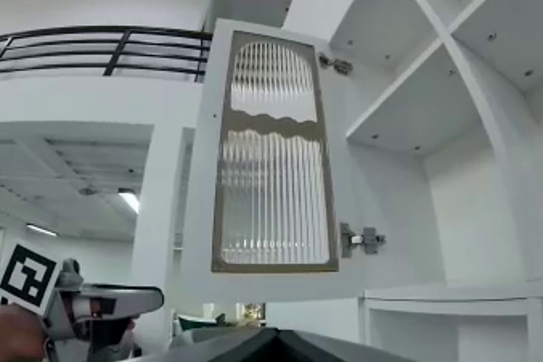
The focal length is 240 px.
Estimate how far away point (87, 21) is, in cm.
179.9
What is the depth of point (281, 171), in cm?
42.8
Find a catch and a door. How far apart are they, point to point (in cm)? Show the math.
Catch: pixel (360, 238), depth ~ 42.5 cm
Door: pixel (270, 155), depth ~ 43.1 cm
Offset across the image ~ 22.2 cm
Depth offset = 43.1 - 42.5 = 0.6 cm
Straight-line distance = sqrt(offset across the image**2 + depth offset**2) = sqrt(22.2**2 + 0.6**2) = 22.2 cm
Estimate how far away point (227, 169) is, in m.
0.402
